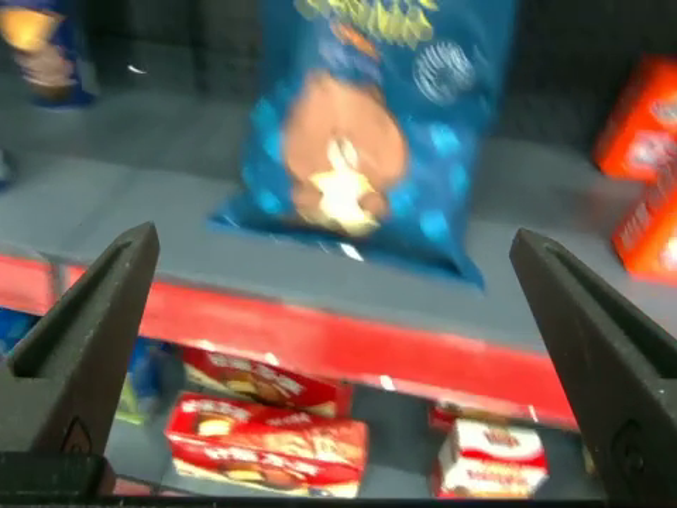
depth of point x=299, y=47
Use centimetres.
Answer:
26.9
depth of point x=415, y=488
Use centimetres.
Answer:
58.0
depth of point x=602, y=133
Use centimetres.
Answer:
43.9
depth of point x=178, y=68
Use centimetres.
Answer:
46.9
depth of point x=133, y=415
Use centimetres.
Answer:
60.0
